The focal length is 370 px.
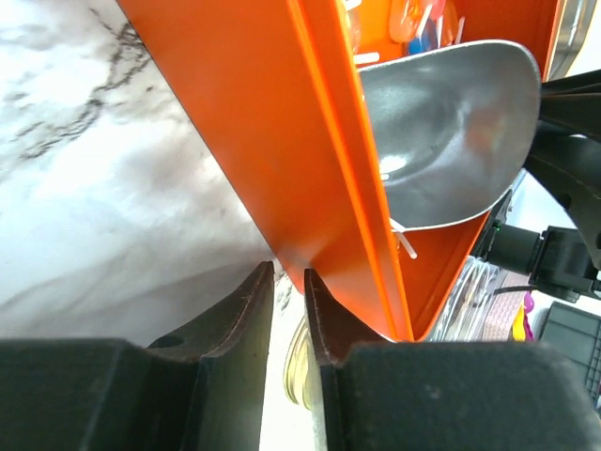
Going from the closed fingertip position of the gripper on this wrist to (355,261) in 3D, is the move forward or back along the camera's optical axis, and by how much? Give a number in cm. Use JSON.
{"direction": "back", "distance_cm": 3.6}

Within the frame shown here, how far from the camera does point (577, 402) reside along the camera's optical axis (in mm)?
31

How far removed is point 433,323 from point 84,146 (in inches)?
5.99

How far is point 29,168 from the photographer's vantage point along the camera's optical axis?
3.20 inches

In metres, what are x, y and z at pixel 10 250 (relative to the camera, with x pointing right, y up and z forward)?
(-0.067, -0.005, 0.083)

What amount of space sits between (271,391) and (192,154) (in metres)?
0.136

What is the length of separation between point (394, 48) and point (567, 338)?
2836mm

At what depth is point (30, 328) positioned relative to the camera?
9.1cm

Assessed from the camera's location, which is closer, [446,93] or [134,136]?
[134,136]

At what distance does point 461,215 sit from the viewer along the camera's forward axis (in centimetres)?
18.2

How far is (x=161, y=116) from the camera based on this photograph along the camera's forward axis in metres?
0.102

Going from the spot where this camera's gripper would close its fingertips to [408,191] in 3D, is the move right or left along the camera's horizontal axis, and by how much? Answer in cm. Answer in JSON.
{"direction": "right", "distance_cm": 6.1}

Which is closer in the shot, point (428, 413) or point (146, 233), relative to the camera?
point (428, 413)

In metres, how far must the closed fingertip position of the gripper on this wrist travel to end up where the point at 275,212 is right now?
0.036

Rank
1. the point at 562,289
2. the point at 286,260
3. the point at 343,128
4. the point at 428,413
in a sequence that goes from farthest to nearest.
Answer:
the point at 562,289, the point at 286,260, the point at 343,128, the point at 428,413

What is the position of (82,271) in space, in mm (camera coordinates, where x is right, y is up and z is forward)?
(-59, -11, 97)

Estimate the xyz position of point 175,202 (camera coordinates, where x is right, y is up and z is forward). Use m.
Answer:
(-0.040, 0.009, 0.113)

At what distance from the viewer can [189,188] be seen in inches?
4.57

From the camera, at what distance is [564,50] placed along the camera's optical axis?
35.3cm

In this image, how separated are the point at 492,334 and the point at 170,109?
0.873 metres

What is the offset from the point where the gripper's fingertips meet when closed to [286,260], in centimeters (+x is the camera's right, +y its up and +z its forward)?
(0.0, 0.6, 0.3)

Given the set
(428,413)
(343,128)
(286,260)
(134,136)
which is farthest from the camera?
(286,260)

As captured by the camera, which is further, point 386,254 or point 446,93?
point 446,93

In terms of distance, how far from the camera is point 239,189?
12.6 cm

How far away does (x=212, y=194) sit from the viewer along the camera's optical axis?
0.124 meters

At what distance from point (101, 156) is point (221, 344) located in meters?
0.057
